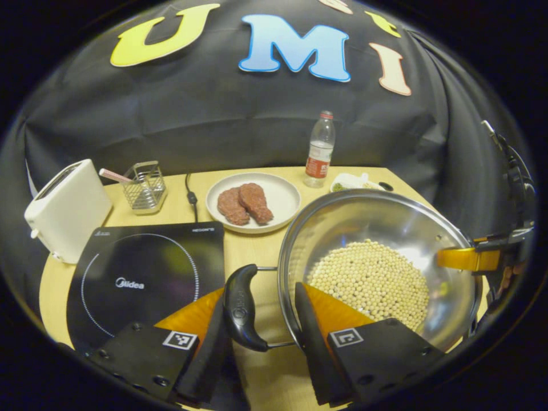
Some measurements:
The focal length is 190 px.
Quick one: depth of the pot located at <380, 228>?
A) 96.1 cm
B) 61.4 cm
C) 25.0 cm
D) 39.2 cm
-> C
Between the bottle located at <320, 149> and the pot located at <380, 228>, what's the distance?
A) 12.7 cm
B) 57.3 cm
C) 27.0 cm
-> C
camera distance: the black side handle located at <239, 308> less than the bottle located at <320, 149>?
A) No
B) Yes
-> B
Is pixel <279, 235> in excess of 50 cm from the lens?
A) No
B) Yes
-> A
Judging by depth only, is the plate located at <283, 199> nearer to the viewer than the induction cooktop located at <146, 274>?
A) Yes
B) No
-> B
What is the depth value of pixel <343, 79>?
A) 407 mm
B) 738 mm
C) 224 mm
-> A
